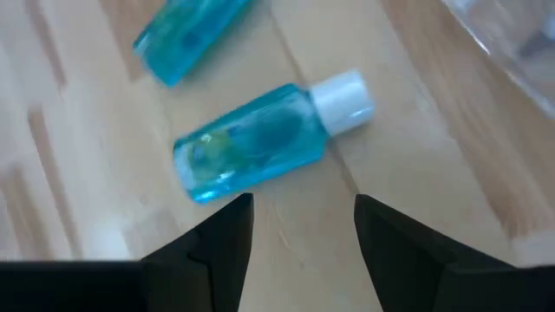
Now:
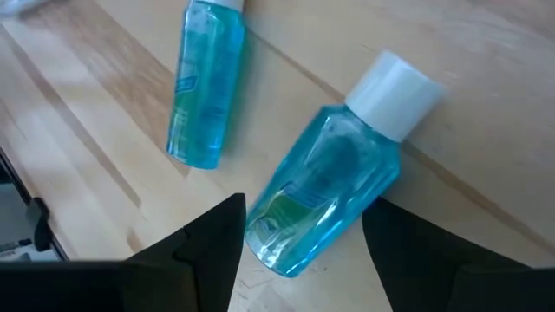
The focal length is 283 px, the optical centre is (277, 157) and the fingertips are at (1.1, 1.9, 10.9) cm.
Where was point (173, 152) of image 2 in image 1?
[140, 50]
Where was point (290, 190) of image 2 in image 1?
[234, 134]
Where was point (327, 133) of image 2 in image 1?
[286, 104]
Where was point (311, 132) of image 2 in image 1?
[272, 96]
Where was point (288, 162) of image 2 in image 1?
[240, 111]
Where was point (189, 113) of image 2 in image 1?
[174, 27]
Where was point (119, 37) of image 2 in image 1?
out of view
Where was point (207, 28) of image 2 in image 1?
out of view
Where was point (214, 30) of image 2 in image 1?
out of view
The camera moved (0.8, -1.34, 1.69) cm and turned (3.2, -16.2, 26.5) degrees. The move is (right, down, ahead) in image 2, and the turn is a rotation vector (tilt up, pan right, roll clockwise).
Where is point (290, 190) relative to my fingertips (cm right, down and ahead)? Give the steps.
In image 1: (234, 134)
Lens distortion: small
With the camera's turn undone = (234, 134) rotated by (-3.2, 16.2, -26.5) degrees = (310, 153)
Parallax in y = 153 - 190 = -37 px
Pixels from centre = 153 - 157 = -4 px
Depth = (focal length · move down - pixels from centre · move ahead) / parallax = (283 · (-1.34) - (-4) · 1.69) / (-37) = (-379.22 - (-6.76)) / (-37) = -372.46 / (-37) = 10.1 cm
Right of the camera = (x - centre x) · depth / focal length = (290 - 277) · 10.1 / 283 = 0.5 cm
Down from the camera = (y - centre y) · depth / focal length = (190 - 157) · 10.1 / 283 = 1.2 cm
Offset = (right, down, depth) - fingertips = (0.5, 1.2, 10.1) - (1.1, 1.9, 10.9) = (-0.6, -0.7, -0.8) cm
Is that point where the fingertips would close? yes
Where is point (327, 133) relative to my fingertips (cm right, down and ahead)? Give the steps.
In image 1: (286, 104)
Lens distortion: small
With the camera's turn undone = (286, 104) rotated by (-3.2, 16.2, -26.5) degrees = (343, 101)
Parallax in y = 101 - 133 = -32 px
Pixels from centre = 101 - 157 = -56 px
Depth = (focal length · move down - pixels from centre · move ahead) / parallax = (283 · (-1.34) - (-56) · 1.69) / (-32) = (-379.22 - (-94.64)) / (-32) = -284.58 / (-32) = 8.9 cm
Right of the camera = (x - centre x) · depth / focal length = (327 - 277) · 8.9 / 283 = 1.6 cm
Down from the camera = (y - centre y) · depth / focal length = (133 - 157) · 8.9 / 283 = -0.8 cm
Offset = (right, down, depth) - fingertips = (1.6, -0.8, 8.9) - (1.1, 1.9, 10.9) = (0.5, -2.7, -2.0) cm
Is that point where the fingertips would close? no
